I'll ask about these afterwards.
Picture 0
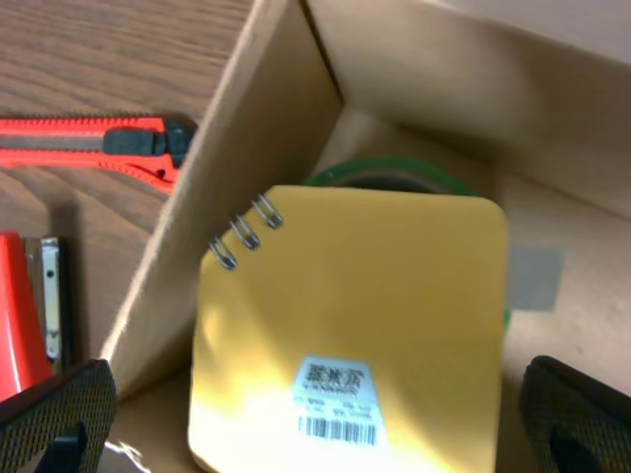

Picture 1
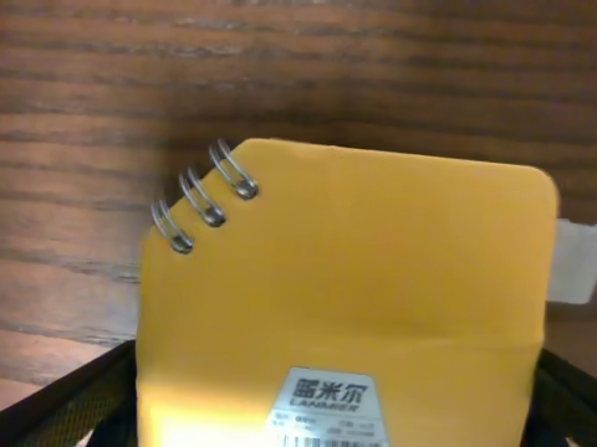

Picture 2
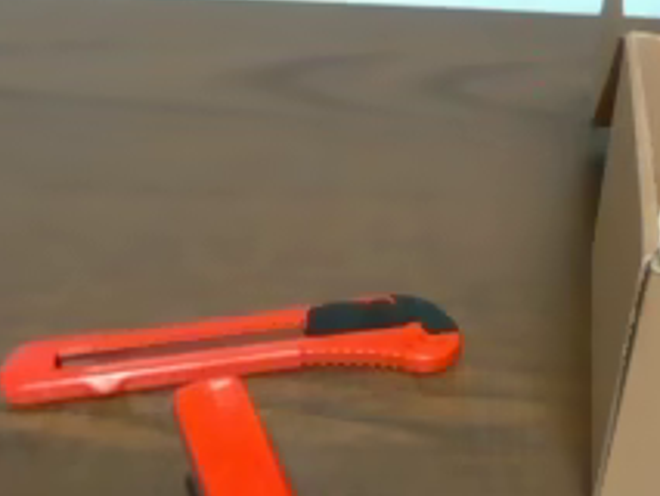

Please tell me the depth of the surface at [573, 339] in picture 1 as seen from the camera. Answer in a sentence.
It's roughly 0.092 m from the lens.

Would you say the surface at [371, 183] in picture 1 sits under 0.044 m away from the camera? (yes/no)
no

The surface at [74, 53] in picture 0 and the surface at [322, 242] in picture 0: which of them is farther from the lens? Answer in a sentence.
It's the surface at [74, 53] in picture 0.

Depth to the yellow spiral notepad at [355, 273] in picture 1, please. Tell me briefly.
About 0.076 m from the camera.

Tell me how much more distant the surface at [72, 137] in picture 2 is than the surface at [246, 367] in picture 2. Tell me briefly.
Estimated 0.136 m.

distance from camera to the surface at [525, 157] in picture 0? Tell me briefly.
0.168 m or so.

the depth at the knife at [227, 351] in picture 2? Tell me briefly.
Estimated at 0.353 m.

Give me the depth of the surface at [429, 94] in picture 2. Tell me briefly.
Looks like 0.522 m.

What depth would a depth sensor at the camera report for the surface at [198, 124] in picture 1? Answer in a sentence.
It's roughly 0.093 m from the lens.

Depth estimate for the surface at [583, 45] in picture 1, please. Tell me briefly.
Looks like 0.082 m.

